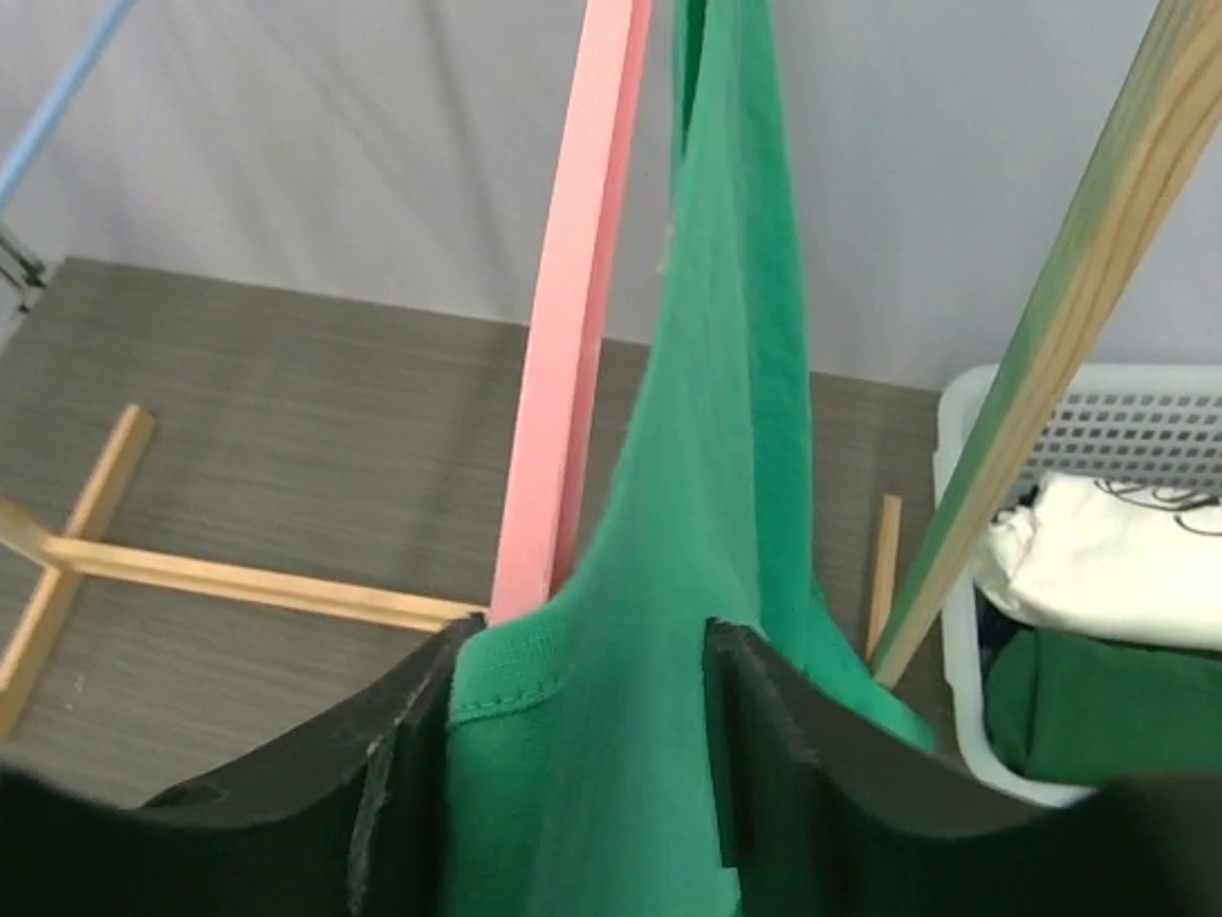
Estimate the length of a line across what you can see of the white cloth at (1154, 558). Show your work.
Real size ≈ 8.8 cm
Endpoints: (1146, 641), (1162, 487)
Apparent size = √((1162 - 1146)² + (641 - 487)²) = 155 px
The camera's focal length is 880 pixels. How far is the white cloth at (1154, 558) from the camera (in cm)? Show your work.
Distance = focal length × real size / apparent size = 880 × 8.8 / 155 = 50.0 cm
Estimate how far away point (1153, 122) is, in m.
0.18
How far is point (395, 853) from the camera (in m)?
0.08
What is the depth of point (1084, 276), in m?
0.21
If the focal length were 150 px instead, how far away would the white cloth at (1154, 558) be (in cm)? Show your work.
Distance = focal length × real size / apparent size = 150 × 8.8 / 155 = 8.5 cm
